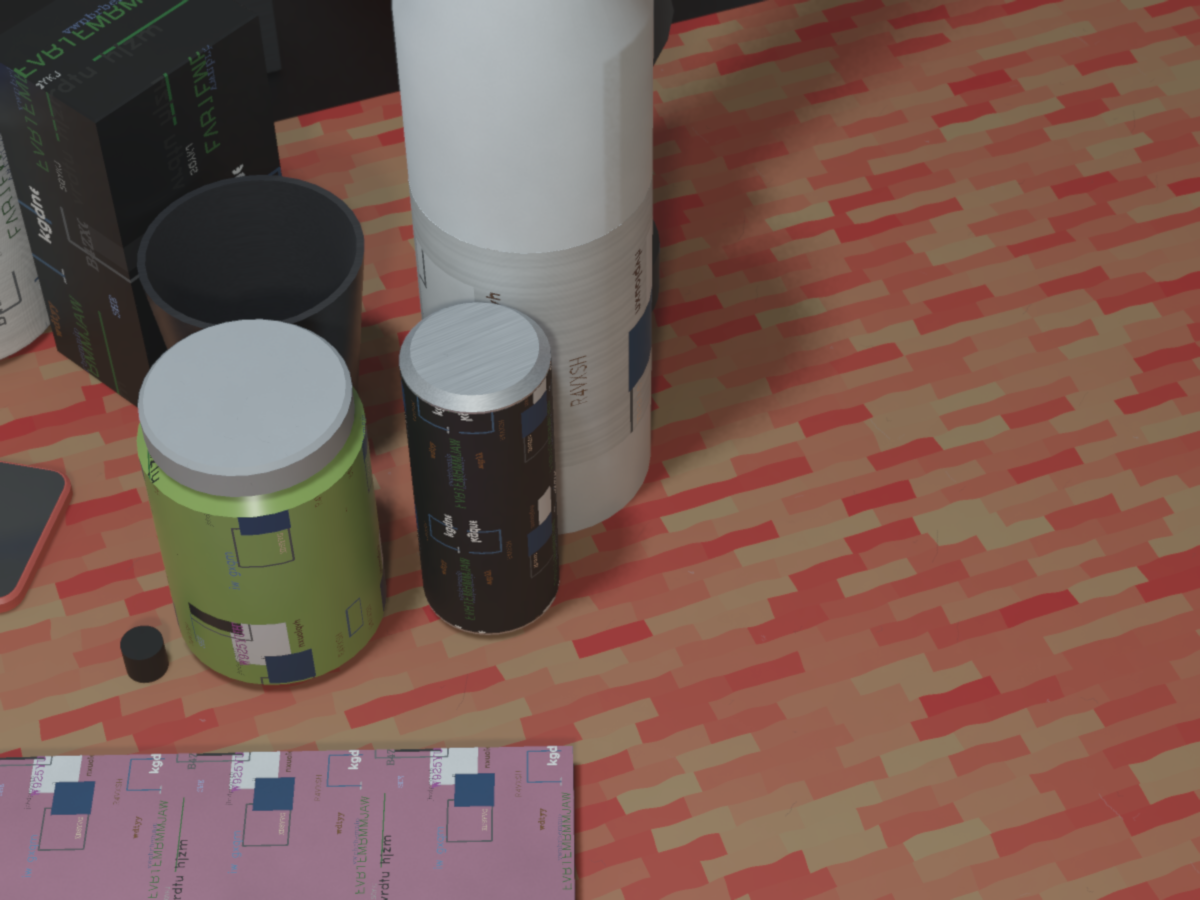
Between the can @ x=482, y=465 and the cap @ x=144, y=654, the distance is 15.7 centimetres.
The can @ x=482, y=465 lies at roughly 84.0 centimetres from the camera.
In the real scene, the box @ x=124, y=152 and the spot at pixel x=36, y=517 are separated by 15.7 centimetres, point to point.
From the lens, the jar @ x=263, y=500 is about 82.4 centimetres away.
